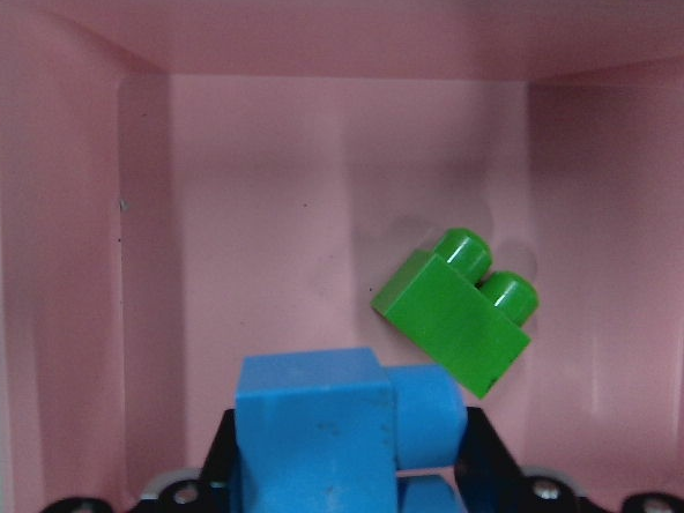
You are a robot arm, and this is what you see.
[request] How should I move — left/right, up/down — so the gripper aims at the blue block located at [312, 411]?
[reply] The gripper is lined up with the blue block located at [312, 411] once it moves 0.013 m left and 0.020 m up.
